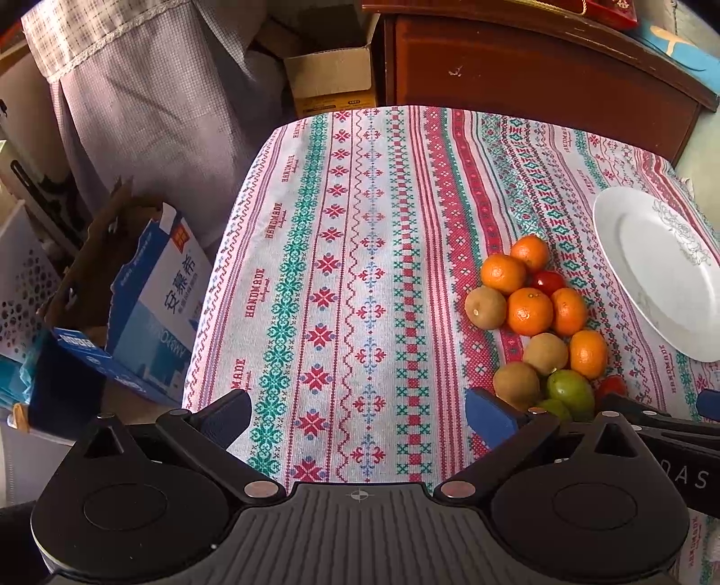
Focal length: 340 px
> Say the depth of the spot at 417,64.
0.280 m
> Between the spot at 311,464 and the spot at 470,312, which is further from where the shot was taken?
the spot at 470,312
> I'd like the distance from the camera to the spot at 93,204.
0.409 m
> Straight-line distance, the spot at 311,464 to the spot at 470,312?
0.129 m
